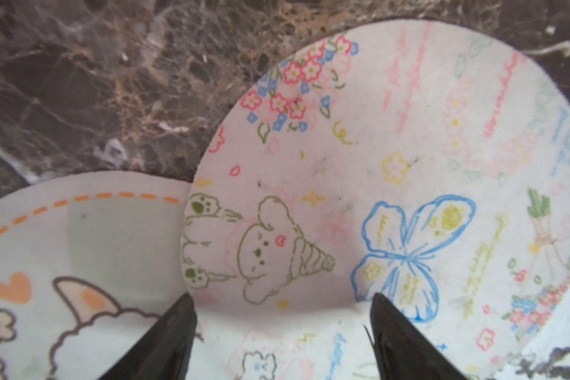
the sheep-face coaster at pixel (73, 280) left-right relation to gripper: Left
